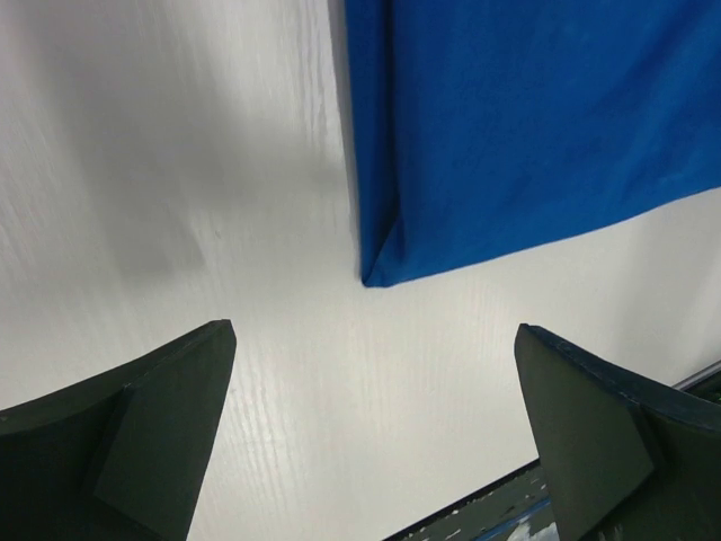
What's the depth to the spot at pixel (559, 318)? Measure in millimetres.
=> 278 mm
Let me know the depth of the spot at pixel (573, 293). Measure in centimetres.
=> 27.2 cm
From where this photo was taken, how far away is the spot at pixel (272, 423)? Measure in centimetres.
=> 22.0 cm
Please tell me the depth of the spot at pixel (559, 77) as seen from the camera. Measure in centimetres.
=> 18.8 cm
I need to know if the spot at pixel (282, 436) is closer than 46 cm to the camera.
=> Yes
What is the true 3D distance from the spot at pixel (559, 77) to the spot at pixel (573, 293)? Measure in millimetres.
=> 130 mm
